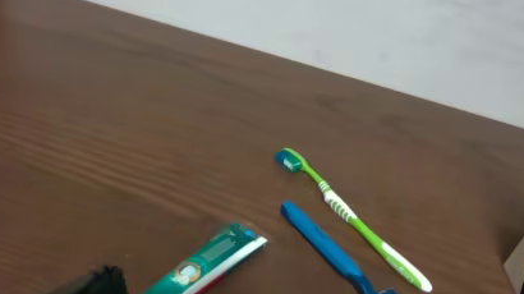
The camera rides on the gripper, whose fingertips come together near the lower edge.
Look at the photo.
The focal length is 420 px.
You're trying to reach the teal toothpaste tube seen at 237,243. Move left or right?
Answer:
left
You're trying to reach the long blue handle seen at 341,262. Move left or right?
Answer:
right
Would a 0.22 m advance of the TCP along its approach vector fall short of the teal toothpaste tube seen at 237,243?
Answer:
no
0.091 m forward along the gripper axis — would that still leave it short of the long blue handle seen at 341,262?
Answer:
yes
